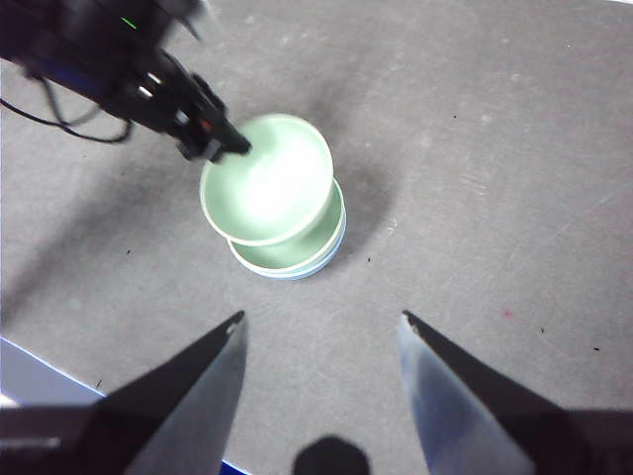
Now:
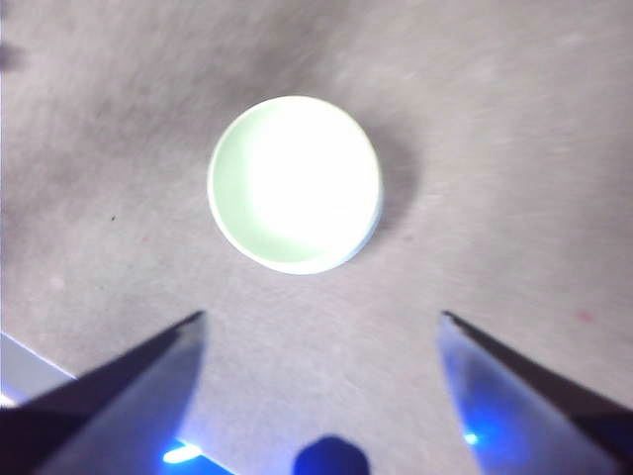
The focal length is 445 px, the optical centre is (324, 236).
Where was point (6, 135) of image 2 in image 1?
[43, 189]
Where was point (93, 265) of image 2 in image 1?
[108, 288]
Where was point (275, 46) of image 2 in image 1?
hidden
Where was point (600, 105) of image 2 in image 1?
[506, 162]
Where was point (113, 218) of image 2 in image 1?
[128, 251]
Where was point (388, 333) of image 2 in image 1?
[354, 333]
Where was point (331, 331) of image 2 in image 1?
[307, 333]
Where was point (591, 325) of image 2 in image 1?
[513, 319]
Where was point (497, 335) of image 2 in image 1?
[441, 331]
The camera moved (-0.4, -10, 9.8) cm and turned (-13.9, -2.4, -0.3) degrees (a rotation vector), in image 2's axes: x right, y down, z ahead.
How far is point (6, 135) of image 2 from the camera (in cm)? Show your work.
Match in image 1: (43, 189)
Lens distortion: small
With the camera's turn undone = (43, 189) rotated by (13.9, 2.4, 0.3) degrees = (54, 76)
Disparity in y = 76 - 135 = -59 px
Pixels from centre = 76 - 236 = -160 px
Depth = (focal length × move down - pixels from centre × move ahead) / disparity = (445 × (-10) - (-160) × 9.8) / (-59) = (-4450 - (-1568)) / (-59) = -2882 / (-59) = 48.8 cm
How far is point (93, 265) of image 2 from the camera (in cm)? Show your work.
Match in image 1: (108, 288)
Lens distortion: small
With the camera's turn undone = (108, 288) rotated by (13.9, 2.4, 0.3) degrees = (130, 178)
Disparity in y = 178 - 265 = -87 px
Pixels from centre = 178 - 236 = -58 px
Depth = (focal length × move down - pixels from centre × move ahead) / disparity = (445 × (-10) - (-58) × 9.8) / (-87) = (-4450 - (-568.4)) / (-87) = -3881.6 / (-87) = 44.6 cm
